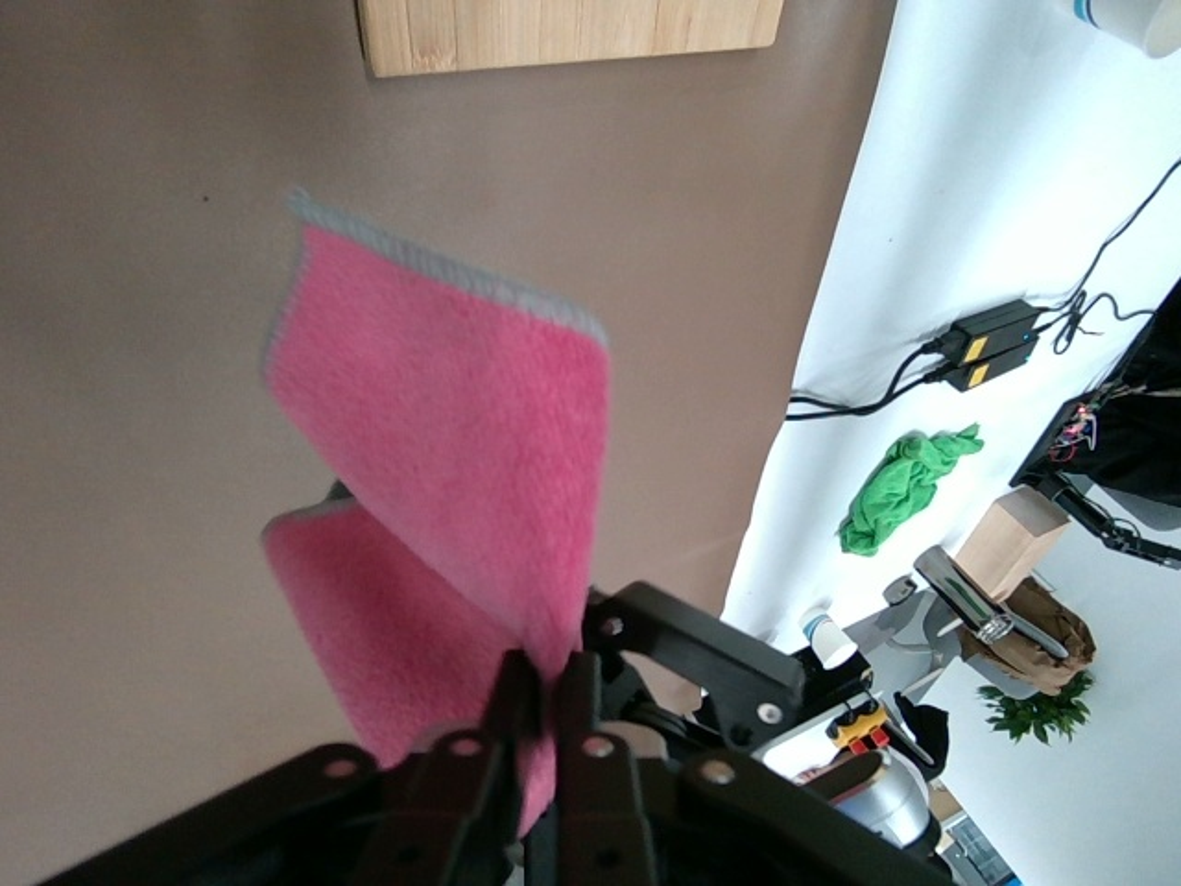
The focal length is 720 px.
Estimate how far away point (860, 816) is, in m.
0.677
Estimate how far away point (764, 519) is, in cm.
89.5
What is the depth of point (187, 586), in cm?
50.0
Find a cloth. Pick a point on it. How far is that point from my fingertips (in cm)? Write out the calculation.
Where the fingertips would meet: pixel (551, 721), depth ≈ 16.4 cm
Cloth: pixel (905, 484), depth ≈ 97.9 cm
Forward = object depth − fingertip depth = 97.9 − 16.4 = 81.5 cm
Right of the fingertips ≈ 43.4 cm
Down from the fingertips ≈ -1.6 cm
Distance = √(forward² + right² + down²) = √(81.5² + 43.4² + (-1.6)²) = 92.3 cm
